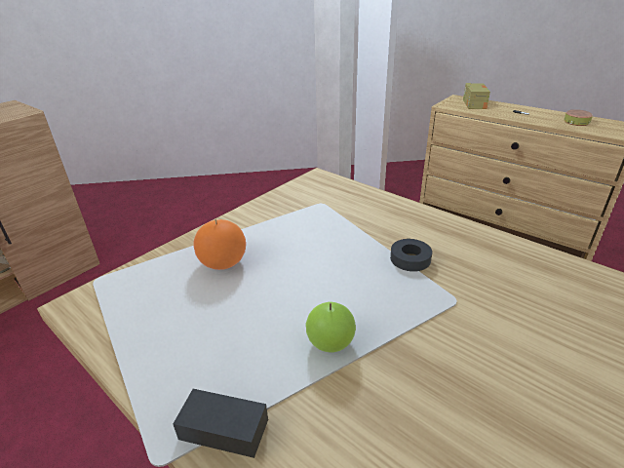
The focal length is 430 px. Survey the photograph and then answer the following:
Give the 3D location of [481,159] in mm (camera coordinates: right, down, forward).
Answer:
(678, -299, 1718)

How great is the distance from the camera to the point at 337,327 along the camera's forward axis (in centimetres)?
51.8

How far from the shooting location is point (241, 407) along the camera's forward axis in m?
0.455

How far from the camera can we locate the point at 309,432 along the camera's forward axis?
463 millimetres

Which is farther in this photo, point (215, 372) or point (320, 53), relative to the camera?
point (320, 53)

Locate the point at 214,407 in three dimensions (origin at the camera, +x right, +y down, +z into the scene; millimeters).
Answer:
(-103, 184, 456)

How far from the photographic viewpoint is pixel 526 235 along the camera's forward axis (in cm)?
182.6

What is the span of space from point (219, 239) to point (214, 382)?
0.222m

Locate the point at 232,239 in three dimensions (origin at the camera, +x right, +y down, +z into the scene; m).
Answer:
(-0.123, 0.008, 0.664)

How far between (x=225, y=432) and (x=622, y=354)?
49.2cm

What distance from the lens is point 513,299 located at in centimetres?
62.8

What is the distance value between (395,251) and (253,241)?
0.822 feet

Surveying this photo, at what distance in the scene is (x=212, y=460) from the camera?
43.9 cm

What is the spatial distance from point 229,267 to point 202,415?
0.279 m

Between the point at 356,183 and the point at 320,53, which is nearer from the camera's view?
the point at 356,183

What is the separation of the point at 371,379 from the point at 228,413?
0.571ft

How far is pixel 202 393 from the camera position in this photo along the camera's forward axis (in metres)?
0.471

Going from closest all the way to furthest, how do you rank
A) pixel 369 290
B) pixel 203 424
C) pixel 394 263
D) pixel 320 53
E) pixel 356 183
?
1. pixel 203 424
2. pixel 369 290
3. pixel 394 263
4. pixel 356 183
5. pixel 320 53

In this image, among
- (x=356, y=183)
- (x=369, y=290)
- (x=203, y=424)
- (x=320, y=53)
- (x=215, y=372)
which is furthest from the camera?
(x=320, y=53)

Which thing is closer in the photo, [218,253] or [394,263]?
[218,253]

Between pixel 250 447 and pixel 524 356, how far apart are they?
35.3 cm

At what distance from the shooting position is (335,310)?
531mm

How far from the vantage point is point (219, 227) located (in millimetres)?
668
